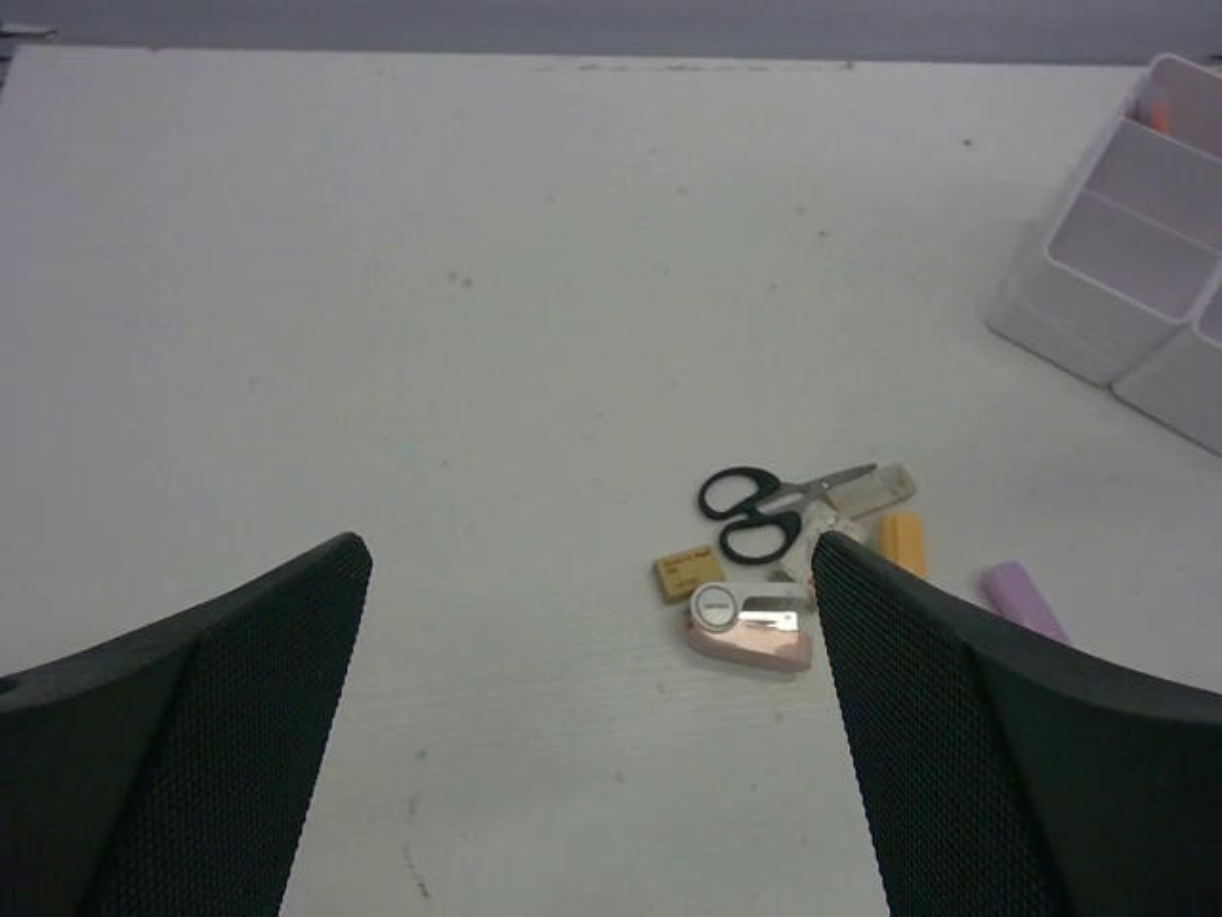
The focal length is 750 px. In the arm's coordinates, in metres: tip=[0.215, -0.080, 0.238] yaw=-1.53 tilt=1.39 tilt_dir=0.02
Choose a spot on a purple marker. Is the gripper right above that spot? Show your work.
Purple marker: at (1007, 583)
Spot straight below the gripper: (549, 773)
Offset right in the picture ≈ 0.246 m
Offset up in the picture ≈ 0.097 m
Picture right, in the arm's axes = (cos(yaw), sin(yaw)) = (cos(-1.53), sin(-1.53)) = (0.041, -0.999)
Picture up, in the arm's axes = (-sin(yaw), cos(yaw)) = (0.999, 0.041)
Move = offset right * picture right + offset up * picture up = 0.246 * (0.041, -0.999) + 0.097 * (0.999, 0.041) = (0.107, -0.242) m
Target = tip + move = (0.215, -0.080) + (0.107, -0.242) = (0.322, -0.322) m
Length of the move = sqrt(0.107^2 + (-0.242)^2) = 0.265 m
Lined up (within 0.02 m)? 0.265 >= 0.02, so no
